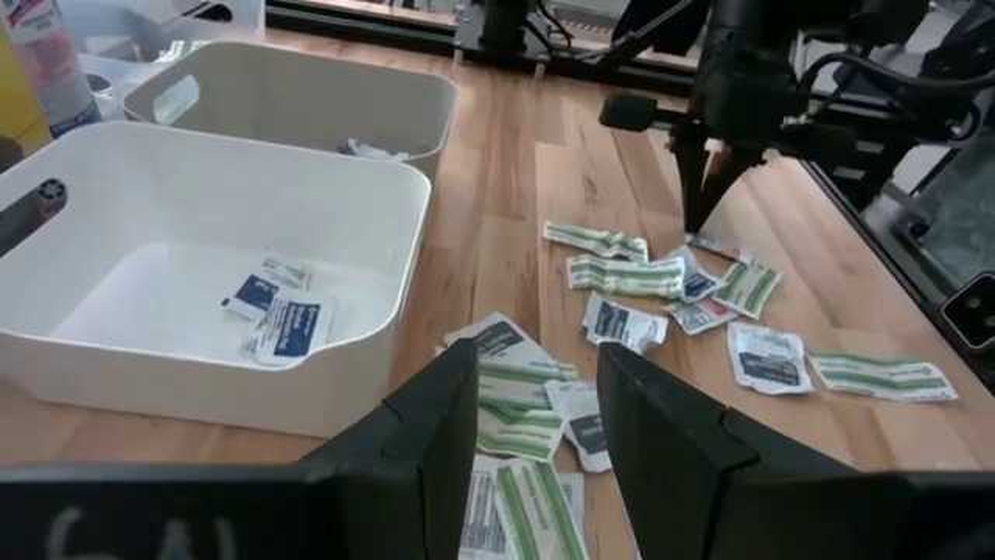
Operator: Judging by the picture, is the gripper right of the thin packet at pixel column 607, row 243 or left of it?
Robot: Left.
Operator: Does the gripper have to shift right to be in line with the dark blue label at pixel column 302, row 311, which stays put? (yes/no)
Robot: No.
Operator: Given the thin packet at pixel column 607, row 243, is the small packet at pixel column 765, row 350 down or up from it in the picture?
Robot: Down.
